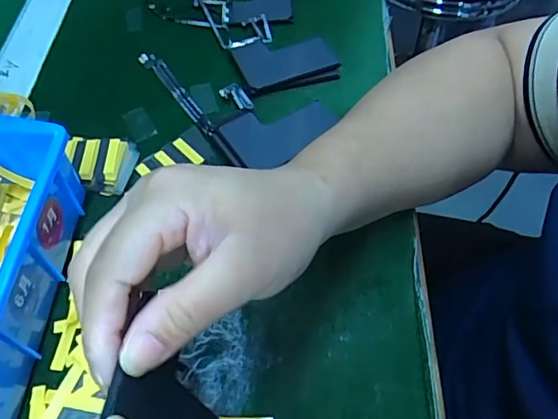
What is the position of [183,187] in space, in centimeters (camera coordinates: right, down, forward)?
(-3.6, -0.8, 18.3)

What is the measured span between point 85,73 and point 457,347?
0.373 m

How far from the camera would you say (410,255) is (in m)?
0.306

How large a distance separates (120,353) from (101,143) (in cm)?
21.9

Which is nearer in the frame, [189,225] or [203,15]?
[189,225]

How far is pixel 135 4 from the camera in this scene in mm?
459

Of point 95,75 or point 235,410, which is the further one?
point 95,75

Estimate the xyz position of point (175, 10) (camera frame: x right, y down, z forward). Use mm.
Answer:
(-96, -186, 454)

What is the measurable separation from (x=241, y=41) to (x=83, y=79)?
0.450ft

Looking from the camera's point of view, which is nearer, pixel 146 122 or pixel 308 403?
pixel 308 403

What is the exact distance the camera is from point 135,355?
0.172m

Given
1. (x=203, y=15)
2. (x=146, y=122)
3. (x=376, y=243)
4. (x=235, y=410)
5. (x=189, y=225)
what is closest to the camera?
(x=189, y=225)

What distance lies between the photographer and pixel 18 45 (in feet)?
1.407

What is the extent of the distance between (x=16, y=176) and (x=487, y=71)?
30.7 centimetres

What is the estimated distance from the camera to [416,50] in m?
1.278

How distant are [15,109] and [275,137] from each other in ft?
0.696

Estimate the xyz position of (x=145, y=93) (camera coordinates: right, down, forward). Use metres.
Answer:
(-0.108, -0.094, 0.394)

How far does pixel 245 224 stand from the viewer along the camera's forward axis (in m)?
0.181

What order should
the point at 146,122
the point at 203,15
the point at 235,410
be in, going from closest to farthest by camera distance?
the point at 235,410 → the point at 146,122 → the point at 203,15

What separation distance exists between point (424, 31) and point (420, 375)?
1.068 meters

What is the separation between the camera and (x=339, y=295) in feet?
0.956

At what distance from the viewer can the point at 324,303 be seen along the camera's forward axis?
288mm

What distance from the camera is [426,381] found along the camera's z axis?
0.262 metres
